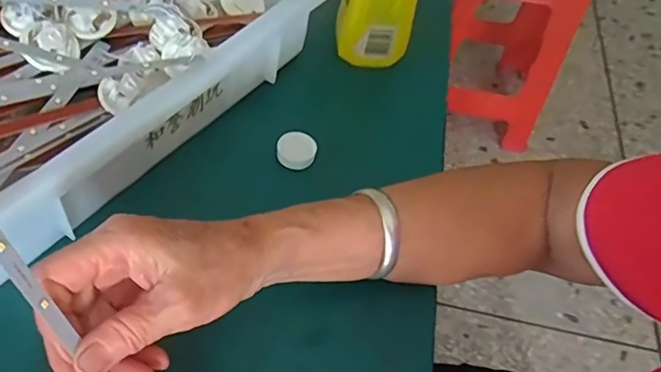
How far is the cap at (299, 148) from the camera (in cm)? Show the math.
Endpoints: (275, 151), (318, 151)
Real size: about 3.3 cm
Size in pixels = 318 - 275 = 43 px
Focal length: about 540 px
Distance = focal length * real size / size in pixels = 540 * 3.3 / 43 = 41.4 cm
